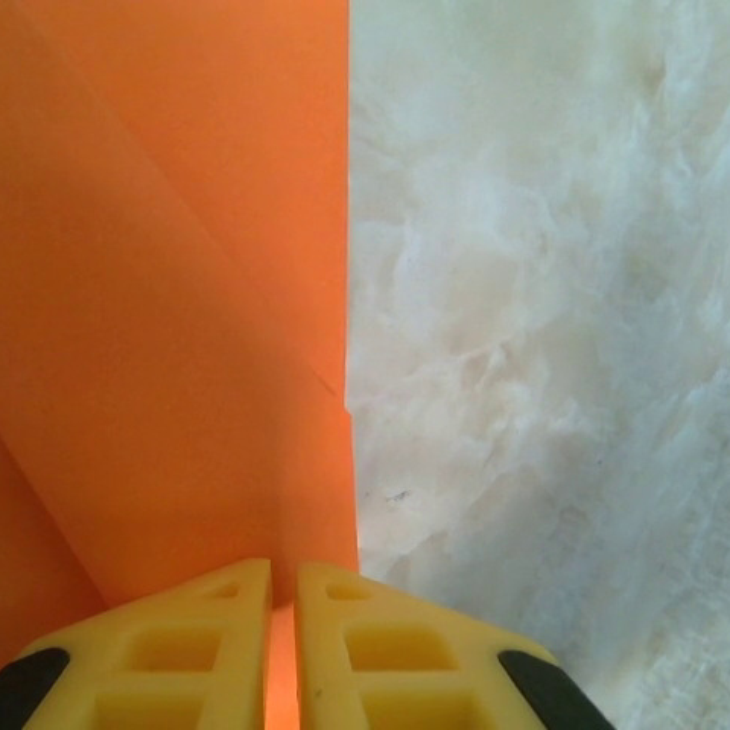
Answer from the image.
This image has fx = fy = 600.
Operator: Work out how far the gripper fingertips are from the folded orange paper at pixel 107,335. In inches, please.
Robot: 2.0 inches from the fingertips.
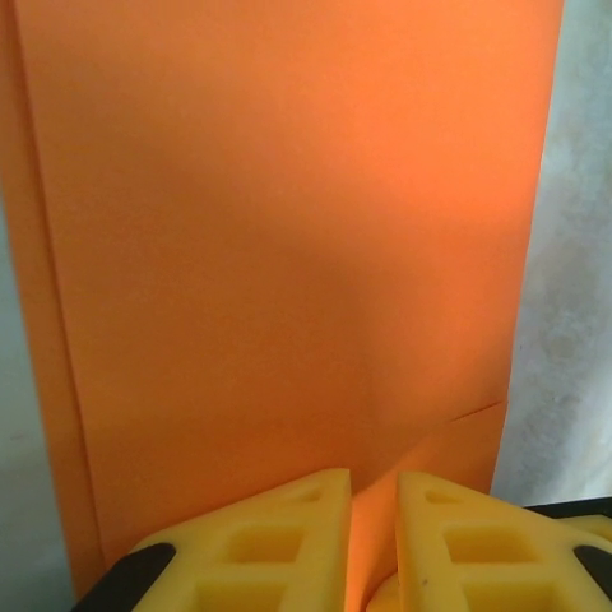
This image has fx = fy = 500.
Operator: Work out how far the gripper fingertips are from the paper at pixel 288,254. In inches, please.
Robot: 1.9 inches from the fingertips.
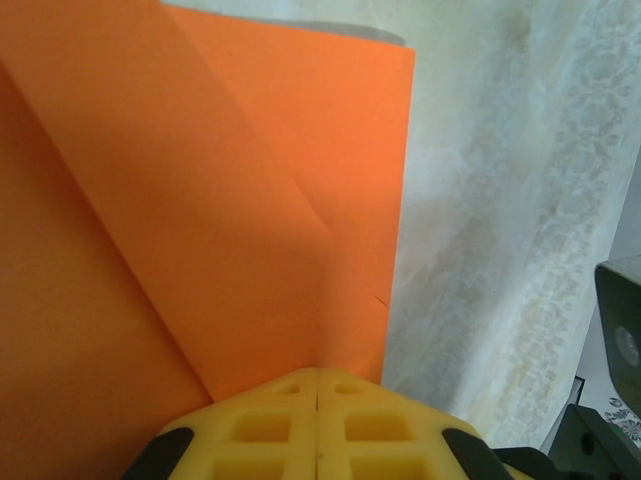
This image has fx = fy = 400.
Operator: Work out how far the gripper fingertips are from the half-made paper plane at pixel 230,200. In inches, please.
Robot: 2.0 inches from the fingertips.
